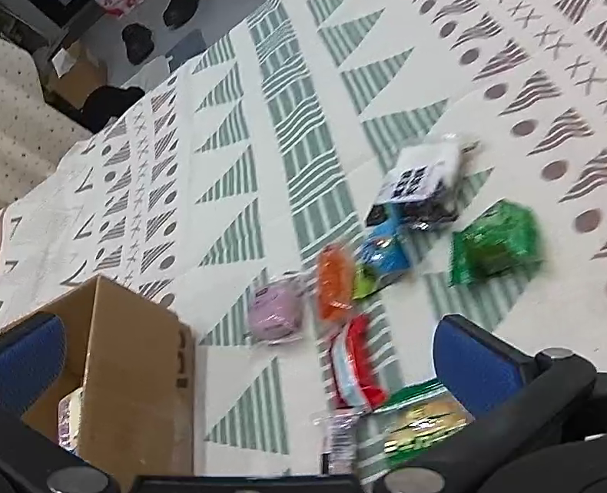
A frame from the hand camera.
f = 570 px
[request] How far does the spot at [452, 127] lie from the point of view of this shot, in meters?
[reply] 0.41 m
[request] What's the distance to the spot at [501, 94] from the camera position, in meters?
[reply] 0.39 m
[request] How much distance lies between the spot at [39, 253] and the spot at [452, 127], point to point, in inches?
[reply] 23 in
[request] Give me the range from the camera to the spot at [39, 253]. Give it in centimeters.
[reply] 74 cm
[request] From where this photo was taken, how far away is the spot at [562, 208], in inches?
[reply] 13 in
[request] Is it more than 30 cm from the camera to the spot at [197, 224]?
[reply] yes
